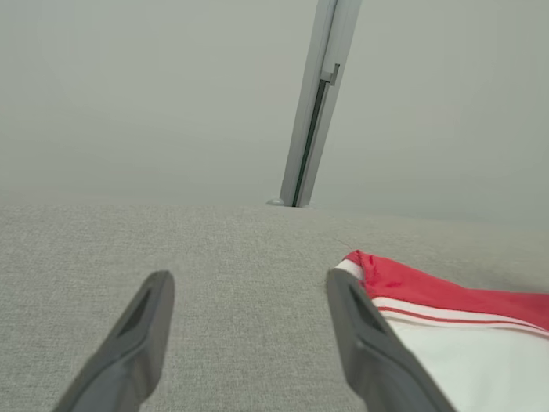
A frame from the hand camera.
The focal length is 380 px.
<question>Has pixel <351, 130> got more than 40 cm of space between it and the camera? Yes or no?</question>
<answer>Yes.</answer>
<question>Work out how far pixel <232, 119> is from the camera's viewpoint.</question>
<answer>71.3 cm.</answer>
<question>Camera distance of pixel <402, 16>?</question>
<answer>67.0 cm.</answer>
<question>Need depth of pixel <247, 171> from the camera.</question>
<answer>75.8 cm.</answer>
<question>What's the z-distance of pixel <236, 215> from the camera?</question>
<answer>41.7 cm.</answer>
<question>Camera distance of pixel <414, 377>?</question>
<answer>6.9 cm.</answer>
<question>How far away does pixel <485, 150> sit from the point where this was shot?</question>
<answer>78.5 cm.</answer>
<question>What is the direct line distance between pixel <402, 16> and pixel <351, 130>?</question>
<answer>19.7 cm.</answer>
